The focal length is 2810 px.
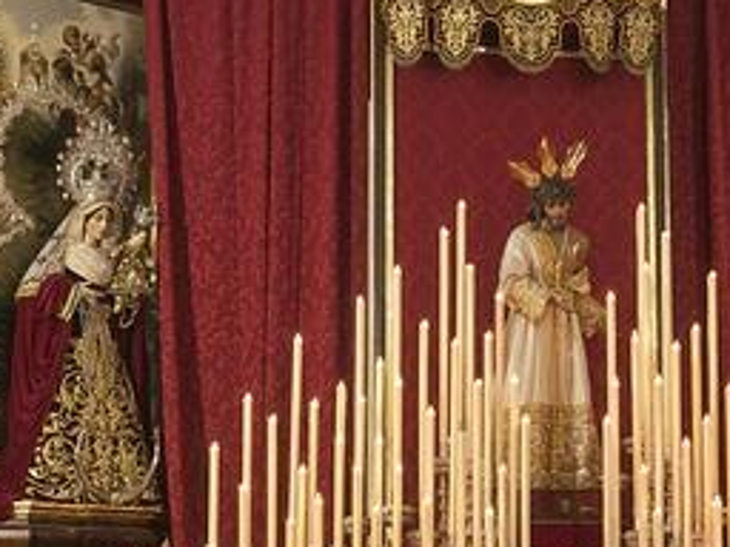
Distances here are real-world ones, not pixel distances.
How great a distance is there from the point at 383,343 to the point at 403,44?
1770mm

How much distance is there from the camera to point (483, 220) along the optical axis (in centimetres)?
1692

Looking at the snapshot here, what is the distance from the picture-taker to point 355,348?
53.9ft

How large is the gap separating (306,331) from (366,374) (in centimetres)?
83

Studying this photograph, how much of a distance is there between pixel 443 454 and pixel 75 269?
239cm

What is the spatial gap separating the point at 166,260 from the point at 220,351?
2.05ft

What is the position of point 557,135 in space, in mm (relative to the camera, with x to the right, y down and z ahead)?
(1170, -842, 17065)

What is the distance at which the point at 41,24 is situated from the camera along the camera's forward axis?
1674 cm

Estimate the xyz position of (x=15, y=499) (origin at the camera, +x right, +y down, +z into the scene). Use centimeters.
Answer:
(-191, 124, 1552)

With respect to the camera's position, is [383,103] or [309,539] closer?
[309,539]

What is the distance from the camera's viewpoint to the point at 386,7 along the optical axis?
16.6 metres

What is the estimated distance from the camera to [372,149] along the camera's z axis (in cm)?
1676

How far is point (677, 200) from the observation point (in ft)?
56.3

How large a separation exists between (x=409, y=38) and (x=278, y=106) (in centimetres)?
88

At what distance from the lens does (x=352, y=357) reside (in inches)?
656

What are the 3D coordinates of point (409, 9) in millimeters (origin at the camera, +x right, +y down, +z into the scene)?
(260, -1551, 16553)

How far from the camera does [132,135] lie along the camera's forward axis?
17.2 meters

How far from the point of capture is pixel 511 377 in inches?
560

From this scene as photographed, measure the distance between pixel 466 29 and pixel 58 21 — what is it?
2424 mm

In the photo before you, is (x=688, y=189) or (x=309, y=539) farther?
(x=688, y=189)

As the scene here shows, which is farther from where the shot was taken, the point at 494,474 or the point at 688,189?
the point at 688,189
